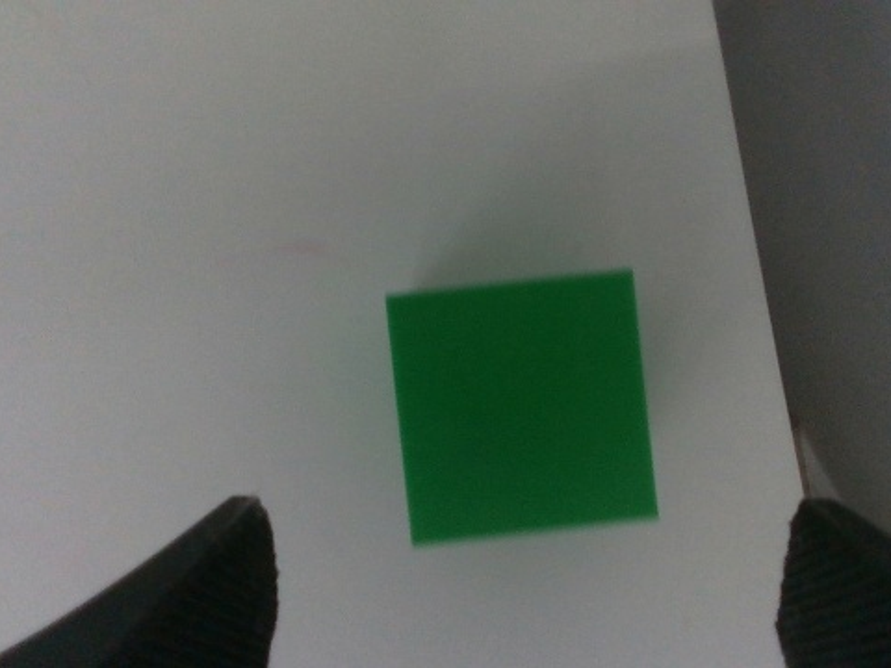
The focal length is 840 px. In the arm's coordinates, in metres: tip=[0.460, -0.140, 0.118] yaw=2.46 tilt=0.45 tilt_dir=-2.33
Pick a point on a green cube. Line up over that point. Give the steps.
Green cube: pixel (520, 405)
Going straight down, the gripper lands at: (508, 526)
Offset right in the picture: about 0.003 m
Offset up in the picture: about 0.023 m
Picture right, in the arm's axes = (cos(yaw), sin(yaw)) = (cos(2.46), sin(2.46)) = (-0.777, 0.630)
Picture up, in the arm's axes = (-sin(yaw), cos(yaw)) = (-0.630, -0.777)
Move = offset right * picture right + offset up * picture up = 0.003 * (-0.777, 0.630) + 0.023 * (-0.630, -0.777) = (-0.017, -0.016) m
New position = tip + move = (0.460, -0.140) + (-0.017, -0.016) = (0.443, -0.156) m
Distance to move = sqrt((-0.017)^2 + (-0.016)^2) = 0.023 m
Already lined up (within 0.02 m)? 0.023 >= 0.02, so no
